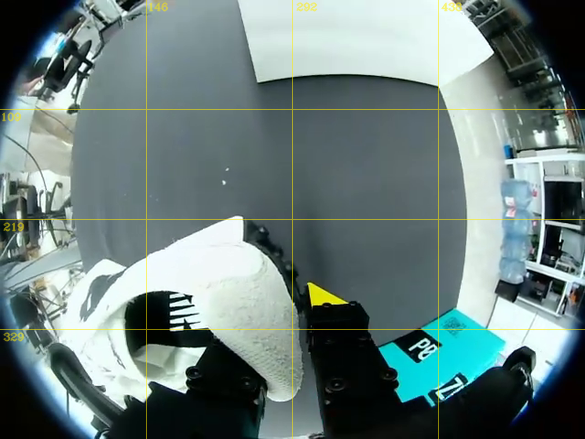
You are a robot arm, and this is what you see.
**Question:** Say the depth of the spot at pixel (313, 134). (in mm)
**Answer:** 204

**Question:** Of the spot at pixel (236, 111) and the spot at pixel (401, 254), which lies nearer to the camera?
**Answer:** spot at pixel (236, 111)

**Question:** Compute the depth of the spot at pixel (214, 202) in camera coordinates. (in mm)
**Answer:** 202

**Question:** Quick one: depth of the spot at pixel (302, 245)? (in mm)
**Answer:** 214

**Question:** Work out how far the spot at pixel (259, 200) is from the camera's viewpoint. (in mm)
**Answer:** 206

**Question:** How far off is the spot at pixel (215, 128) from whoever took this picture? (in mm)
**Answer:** 194

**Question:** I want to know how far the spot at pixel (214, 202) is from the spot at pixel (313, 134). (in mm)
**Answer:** 134

